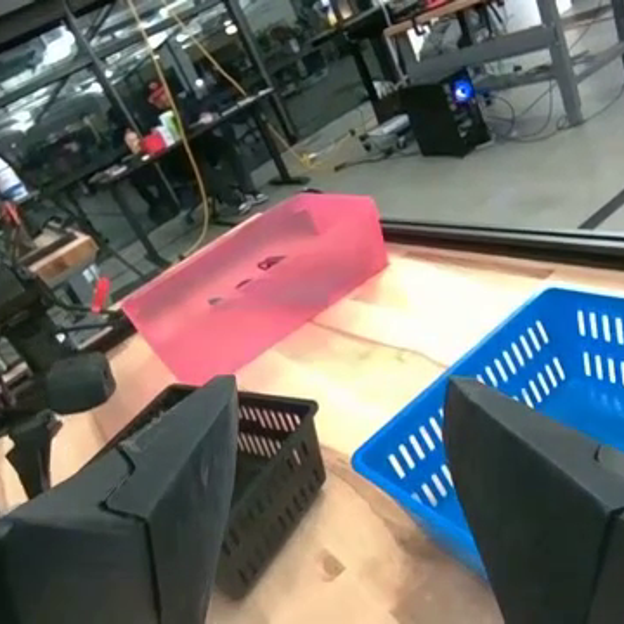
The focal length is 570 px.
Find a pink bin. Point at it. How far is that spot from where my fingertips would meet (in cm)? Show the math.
Where the fingertips would meet: at (351, 405), depth ≈ 10.9 cm
Pink bin: at (257, 286), depth ≈ 50.1 cm
Ahead = object depth - fingertip depth = 50.1 - 10.9 = 39.2 cm
Right of the fingertips ≈ -4.5 cm
Down from the fingertips ≈ -3.8 cm
Straight-line distance = √(ahead² + right² + down²) = √(39.2² + (-4.5)² + (-3.8)²) = 39.6 cm
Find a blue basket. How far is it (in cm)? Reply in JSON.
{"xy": [595, 408], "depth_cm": 29.4}
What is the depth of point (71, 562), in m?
0.043
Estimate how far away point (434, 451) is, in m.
0.277
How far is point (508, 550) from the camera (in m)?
0.081
